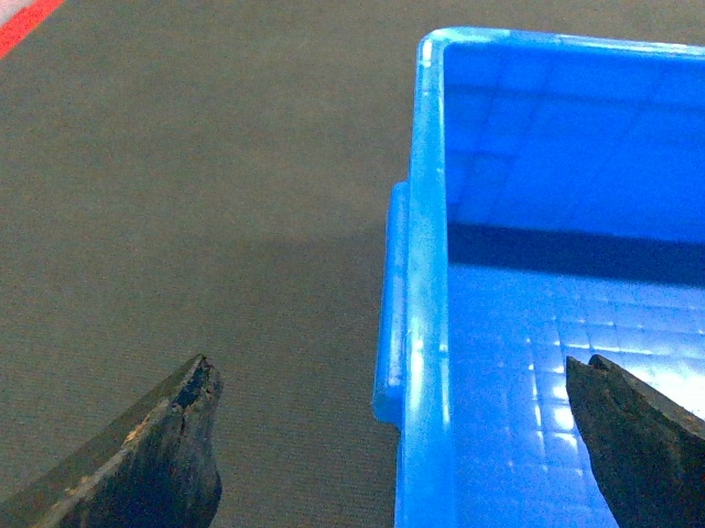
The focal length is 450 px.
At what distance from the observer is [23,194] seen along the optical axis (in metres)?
0.402

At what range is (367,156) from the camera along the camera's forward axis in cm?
44.7

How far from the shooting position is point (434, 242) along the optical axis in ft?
0.558

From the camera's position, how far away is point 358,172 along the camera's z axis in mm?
433

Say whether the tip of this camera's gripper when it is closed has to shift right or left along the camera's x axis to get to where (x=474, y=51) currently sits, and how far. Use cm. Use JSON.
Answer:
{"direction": "right", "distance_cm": 5.7}

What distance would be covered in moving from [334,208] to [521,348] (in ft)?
0.650

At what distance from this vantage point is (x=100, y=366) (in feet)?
1.003

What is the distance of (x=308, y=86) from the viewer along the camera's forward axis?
0.520 m

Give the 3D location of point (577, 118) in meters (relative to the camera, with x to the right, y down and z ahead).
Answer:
(0.140, -0.101, 0.285)

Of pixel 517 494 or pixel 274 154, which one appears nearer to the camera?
pixel 517 494

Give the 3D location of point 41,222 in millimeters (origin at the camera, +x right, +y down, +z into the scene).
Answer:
(-277, -44, 382)

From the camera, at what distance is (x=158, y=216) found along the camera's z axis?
1.281 ft

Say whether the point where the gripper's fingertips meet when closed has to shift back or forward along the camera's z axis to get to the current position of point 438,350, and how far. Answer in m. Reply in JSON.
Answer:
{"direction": "forward", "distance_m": 0.042}

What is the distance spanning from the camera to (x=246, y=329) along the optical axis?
32.6 cm

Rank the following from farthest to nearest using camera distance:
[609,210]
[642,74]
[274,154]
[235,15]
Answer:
[235,15]
[274,154]
[609,210]
[642,74]

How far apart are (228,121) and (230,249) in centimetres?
18.0

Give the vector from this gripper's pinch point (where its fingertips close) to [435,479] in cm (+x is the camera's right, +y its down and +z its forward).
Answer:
(1.1, 3.3, 1.9)

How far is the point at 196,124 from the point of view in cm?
47.0

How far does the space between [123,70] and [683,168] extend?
1.897ft

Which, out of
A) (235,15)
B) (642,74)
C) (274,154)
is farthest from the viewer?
(235,15)

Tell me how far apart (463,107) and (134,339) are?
0.278 meters

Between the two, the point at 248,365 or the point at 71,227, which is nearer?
the point at 248,365

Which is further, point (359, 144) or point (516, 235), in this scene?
point (359, 144)

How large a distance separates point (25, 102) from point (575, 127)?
550 millimetres

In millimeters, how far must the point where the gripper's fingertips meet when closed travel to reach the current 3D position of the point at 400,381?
45

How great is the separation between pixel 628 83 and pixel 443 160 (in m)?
0.155

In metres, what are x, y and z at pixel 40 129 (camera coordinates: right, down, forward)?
(-0.332, -0.150, 0.457)
